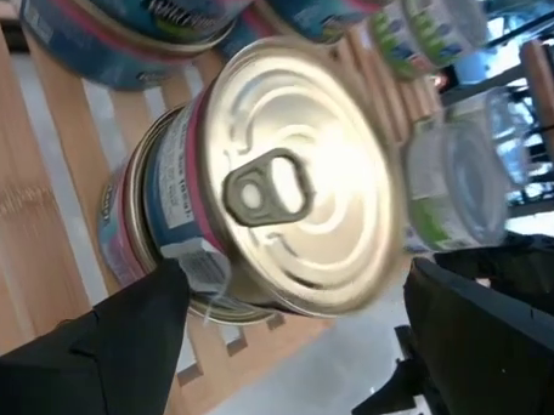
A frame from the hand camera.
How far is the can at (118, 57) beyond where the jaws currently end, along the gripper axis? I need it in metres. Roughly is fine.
0.06

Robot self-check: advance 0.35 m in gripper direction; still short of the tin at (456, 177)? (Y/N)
N

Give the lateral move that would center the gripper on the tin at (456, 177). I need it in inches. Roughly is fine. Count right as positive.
5

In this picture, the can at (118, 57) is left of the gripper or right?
left

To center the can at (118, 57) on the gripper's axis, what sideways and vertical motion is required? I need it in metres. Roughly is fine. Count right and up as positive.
[-0.06, 0.06]

